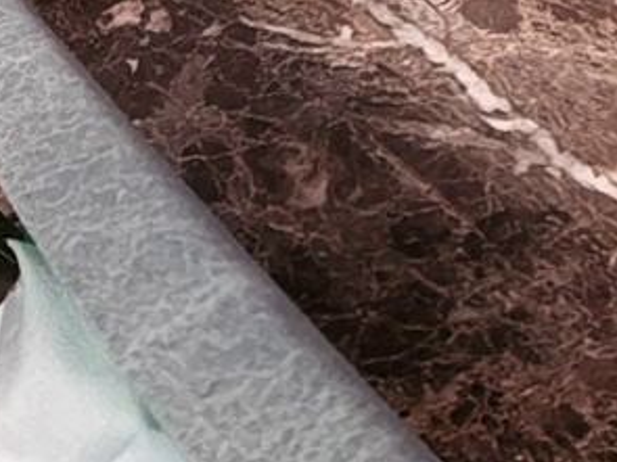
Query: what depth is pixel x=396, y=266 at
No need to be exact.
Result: The depth at pixel x=396, y=266 is 16 cm.
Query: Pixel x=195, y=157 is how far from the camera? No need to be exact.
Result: The z-distance from the camera to pixel x=195, y=157 is 18 cm.
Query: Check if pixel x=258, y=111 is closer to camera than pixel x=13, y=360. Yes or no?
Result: No
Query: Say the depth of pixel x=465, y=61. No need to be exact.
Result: Measured from the camera, pixel x=465, y=61 is 17 cm away.
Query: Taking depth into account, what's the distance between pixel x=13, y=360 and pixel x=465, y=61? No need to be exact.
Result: In the real scene, pixel x=13, y=360 and pixel x=465, y=61 are separated by 13 cm, point to point.
